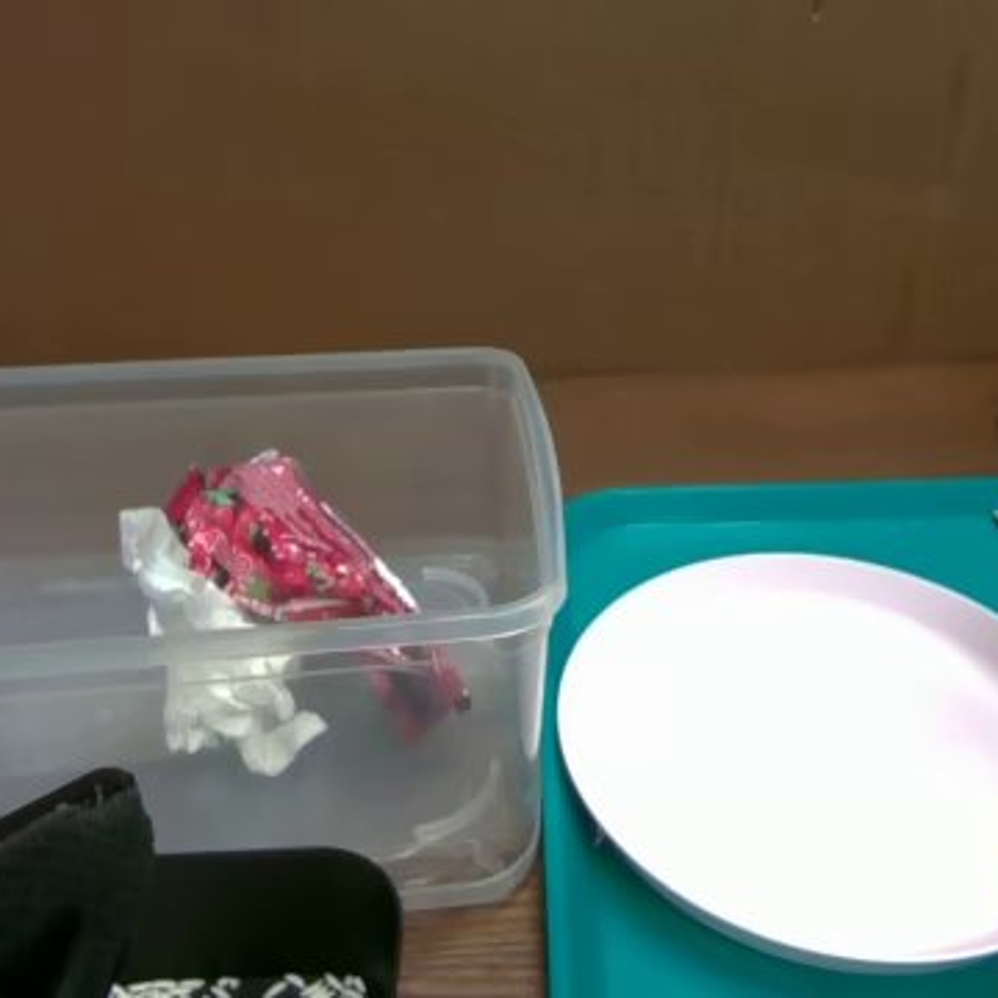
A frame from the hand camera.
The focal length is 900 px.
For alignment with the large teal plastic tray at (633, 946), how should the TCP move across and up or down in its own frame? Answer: 0.014 meters to the right; 0.154 meters down
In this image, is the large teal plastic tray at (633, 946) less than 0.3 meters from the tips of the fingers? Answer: yes
